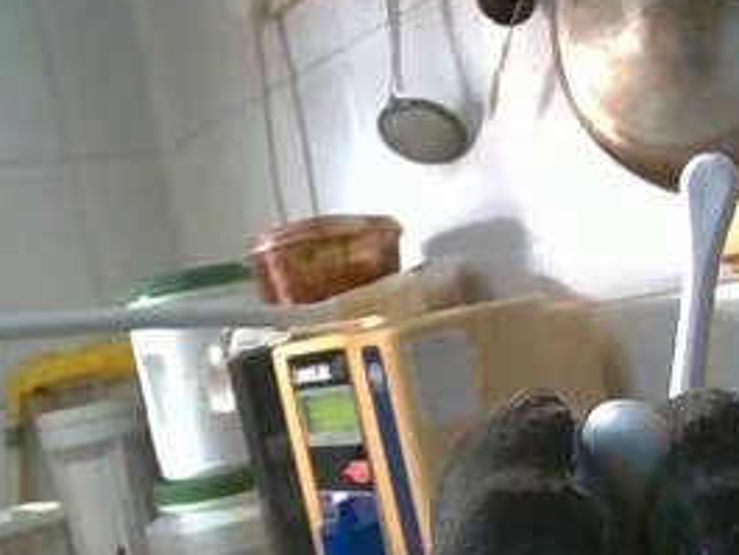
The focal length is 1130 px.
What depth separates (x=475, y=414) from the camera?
616mm

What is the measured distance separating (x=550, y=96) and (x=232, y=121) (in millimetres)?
441

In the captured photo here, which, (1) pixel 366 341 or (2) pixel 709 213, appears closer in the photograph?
(2) pixel 709 213

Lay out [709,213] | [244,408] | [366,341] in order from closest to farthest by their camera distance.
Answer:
1. [709,213]
2. [366,341]
3. [244,408]

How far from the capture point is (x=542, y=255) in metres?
0.76

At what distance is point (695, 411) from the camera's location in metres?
0.09

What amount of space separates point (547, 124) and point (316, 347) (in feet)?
0.72

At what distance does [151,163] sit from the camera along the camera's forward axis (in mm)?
1253

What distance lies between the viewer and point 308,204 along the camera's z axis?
100.9cm

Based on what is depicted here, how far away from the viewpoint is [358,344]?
626mm

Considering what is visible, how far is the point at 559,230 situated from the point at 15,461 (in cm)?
62.3

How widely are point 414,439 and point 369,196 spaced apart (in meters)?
0.36

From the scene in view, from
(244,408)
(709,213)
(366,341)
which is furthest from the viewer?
(244,408)

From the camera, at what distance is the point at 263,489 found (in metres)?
0.79

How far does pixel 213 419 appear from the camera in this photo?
878 millimetres

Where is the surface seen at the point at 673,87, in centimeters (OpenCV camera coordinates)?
(13.5, -8.4, 49.2)

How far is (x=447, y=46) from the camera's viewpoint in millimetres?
817

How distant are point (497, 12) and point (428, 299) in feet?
0.64

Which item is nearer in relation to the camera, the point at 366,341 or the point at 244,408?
the point at 366,341

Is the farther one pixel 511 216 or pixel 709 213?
pixel 511 216

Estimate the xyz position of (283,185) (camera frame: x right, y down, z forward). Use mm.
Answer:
(-74, -82, 1042)

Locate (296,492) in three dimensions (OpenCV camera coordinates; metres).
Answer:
(-0.046, 0.141, 0.742)

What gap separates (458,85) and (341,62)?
0.499ft
